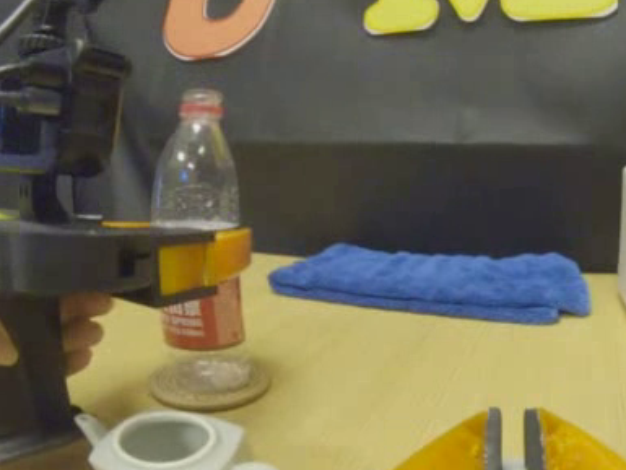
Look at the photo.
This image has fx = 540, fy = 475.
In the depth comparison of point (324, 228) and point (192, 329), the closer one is point (192, 329).
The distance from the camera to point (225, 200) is 0.367 m.
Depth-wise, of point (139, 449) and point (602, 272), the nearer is point (139, 449).
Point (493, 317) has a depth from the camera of 0.505 m.
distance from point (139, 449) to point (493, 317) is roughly 0.395 m
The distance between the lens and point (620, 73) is 0.538 m.
